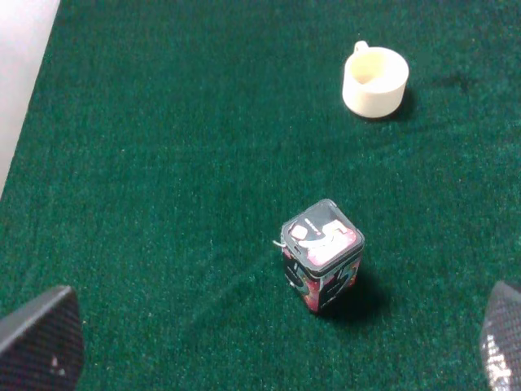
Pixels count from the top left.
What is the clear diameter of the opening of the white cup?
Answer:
4.9 cm
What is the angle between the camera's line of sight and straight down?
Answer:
32°
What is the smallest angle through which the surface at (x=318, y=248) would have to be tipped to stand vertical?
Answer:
88°
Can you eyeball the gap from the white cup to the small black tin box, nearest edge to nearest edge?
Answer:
14.6 cm
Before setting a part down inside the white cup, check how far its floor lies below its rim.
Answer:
3.2 cm
